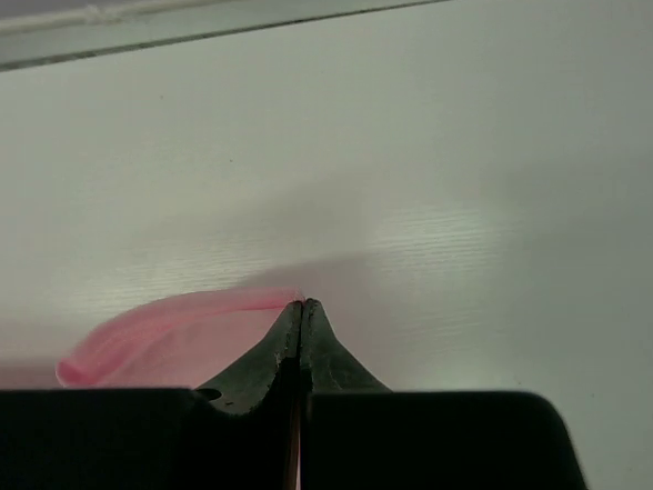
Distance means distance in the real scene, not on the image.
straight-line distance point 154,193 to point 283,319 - 224 mm
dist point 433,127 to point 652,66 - 148 mm
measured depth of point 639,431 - 288 mm
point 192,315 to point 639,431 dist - 308 mm
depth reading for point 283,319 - 123 mm
